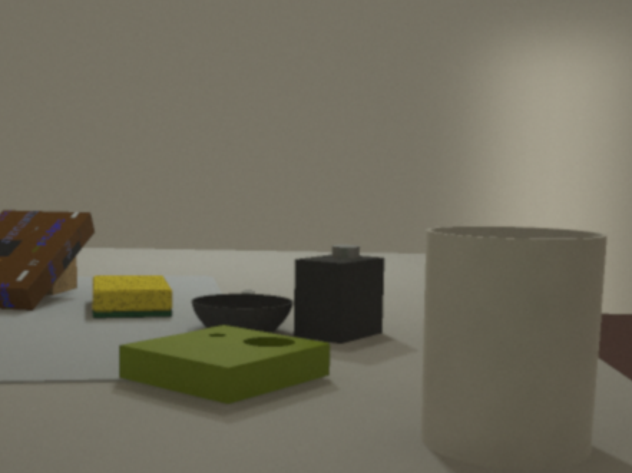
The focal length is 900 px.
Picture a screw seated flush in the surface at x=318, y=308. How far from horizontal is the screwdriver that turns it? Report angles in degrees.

0°

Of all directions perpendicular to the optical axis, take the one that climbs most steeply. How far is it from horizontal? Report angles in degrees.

86°

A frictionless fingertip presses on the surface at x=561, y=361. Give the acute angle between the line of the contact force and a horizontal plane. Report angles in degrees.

1°

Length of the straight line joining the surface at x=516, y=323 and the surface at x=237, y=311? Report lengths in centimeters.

32.2 centimeters

